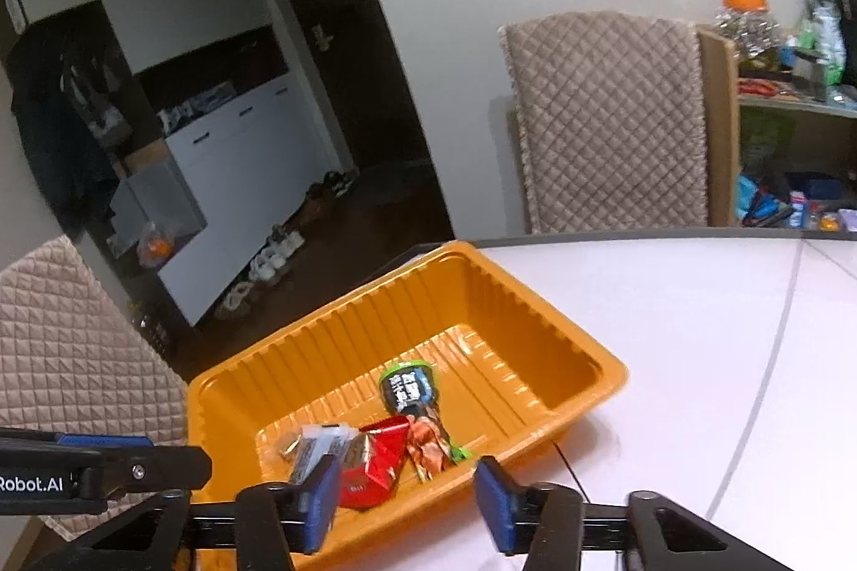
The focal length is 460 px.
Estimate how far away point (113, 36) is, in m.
1.371
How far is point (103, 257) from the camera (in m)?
1.859
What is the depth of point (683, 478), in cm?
25.0
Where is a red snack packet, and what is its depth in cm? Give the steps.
Position in the image: (376, 455)
Opposite edges: (345, 456), (401, 466)
Apparent span = sqrt((401 - 345)^2 + (466 - 456)^2) = 57 px
True span: about 3.8 cm
Distance = focal length * true span / apparent span = 460 * 3.8 / 57 = 30.7 cm
